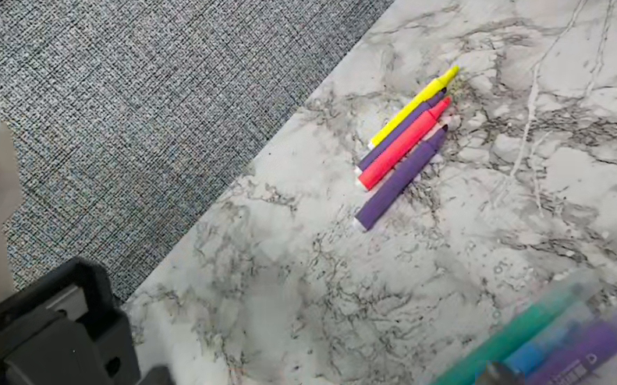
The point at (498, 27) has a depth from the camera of 54 cm.
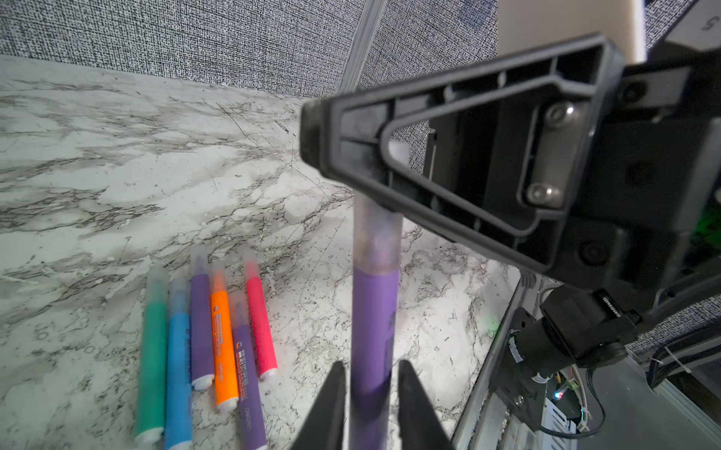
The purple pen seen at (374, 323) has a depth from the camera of 8 cm.
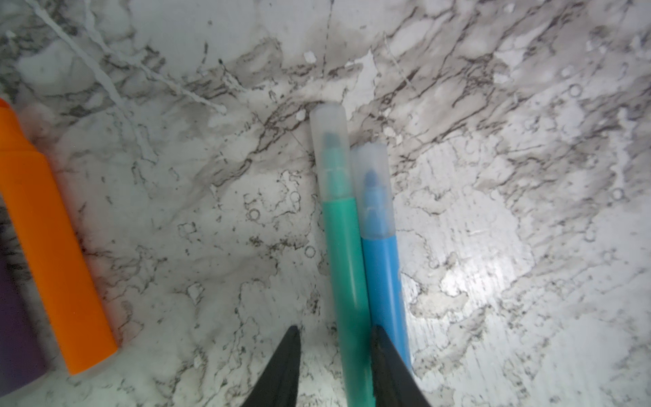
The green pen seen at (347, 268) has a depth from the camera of 10 cm.
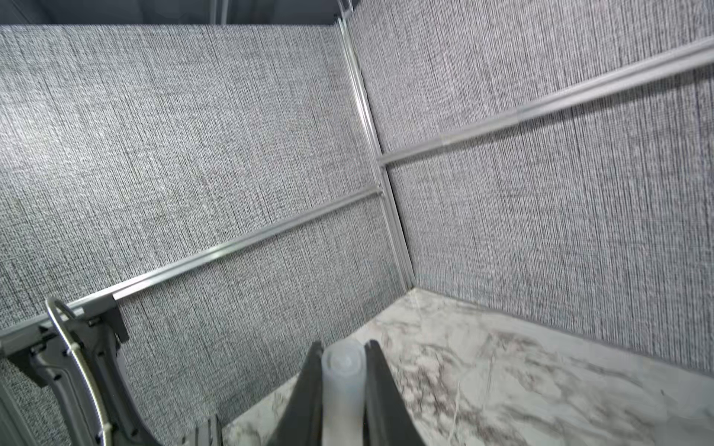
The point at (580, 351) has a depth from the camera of 50 cm.
